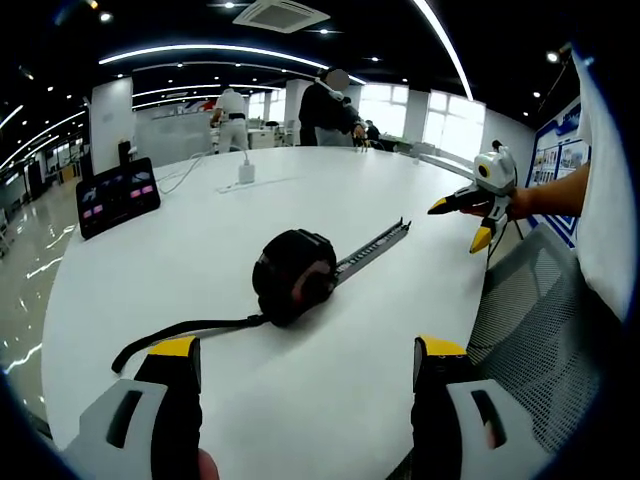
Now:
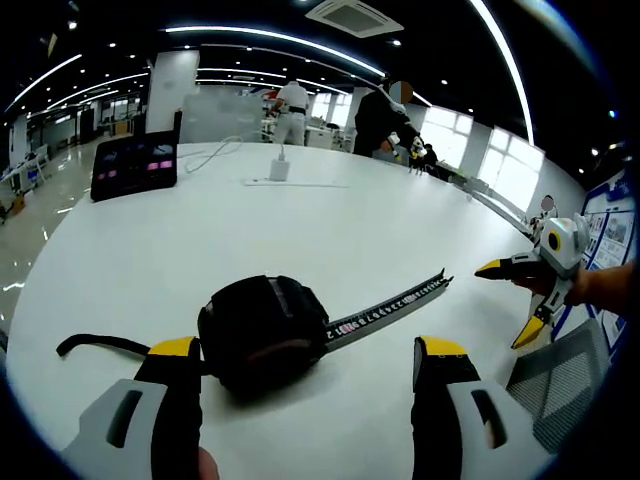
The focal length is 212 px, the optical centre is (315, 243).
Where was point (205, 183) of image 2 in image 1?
[186, 198]
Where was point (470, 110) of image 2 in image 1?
[404, 80]
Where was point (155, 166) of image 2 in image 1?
[138, 193]
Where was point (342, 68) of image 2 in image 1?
[272, 65]
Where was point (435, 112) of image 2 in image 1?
[370, 89]
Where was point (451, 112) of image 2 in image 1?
[386, 85]
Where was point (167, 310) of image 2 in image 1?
[206, 294]
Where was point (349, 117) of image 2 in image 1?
[286, 111]
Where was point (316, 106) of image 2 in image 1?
[252, 107]
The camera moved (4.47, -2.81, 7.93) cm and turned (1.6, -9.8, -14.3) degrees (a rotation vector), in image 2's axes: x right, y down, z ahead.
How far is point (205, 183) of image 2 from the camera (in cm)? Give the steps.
In image 1: (186, 198)
Lens distortion: too large to triangulate
Depth ≈ 42.8 cm
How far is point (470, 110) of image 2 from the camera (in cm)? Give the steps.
In image 1: (404, 80)
Lens distortion: too large to triangulate
Depth ≈ 368.1 cm
